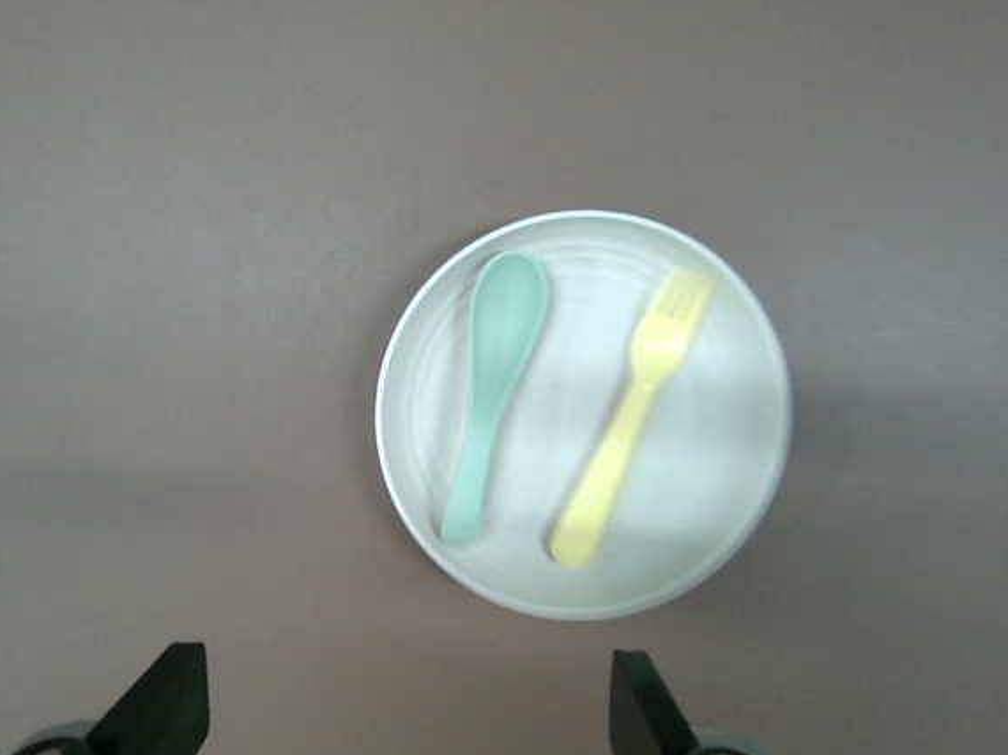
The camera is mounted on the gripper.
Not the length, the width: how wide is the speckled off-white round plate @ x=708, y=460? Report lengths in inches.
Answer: 8.2 inches.
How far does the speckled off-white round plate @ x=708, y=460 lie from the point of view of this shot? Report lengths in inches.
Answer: 14.0 inches.
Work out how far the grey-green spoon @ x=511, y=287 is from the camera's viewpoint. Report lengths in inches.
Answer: 13.2 inches.
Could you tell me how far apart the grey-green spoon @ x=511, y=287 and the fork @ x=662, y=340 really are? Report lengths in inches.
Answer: 3.2 inches.
